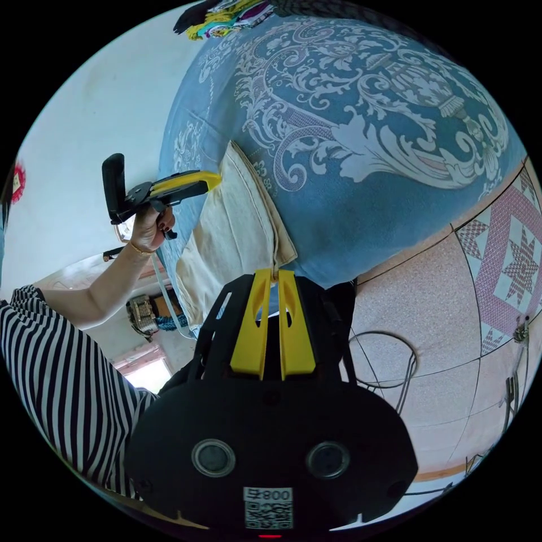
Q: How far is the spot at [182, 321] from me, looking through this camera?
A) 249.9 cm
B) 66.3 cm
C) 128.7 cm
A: A
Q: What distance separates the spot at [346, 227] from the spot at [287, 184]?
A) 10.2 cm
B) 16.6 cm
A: A
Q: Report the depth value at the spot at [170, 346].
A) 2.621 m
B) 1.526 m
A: A
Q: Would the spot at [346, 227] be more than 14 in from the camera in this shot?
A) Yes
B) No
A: B
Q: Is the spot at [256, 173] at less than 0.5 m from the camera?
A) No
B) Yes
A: B
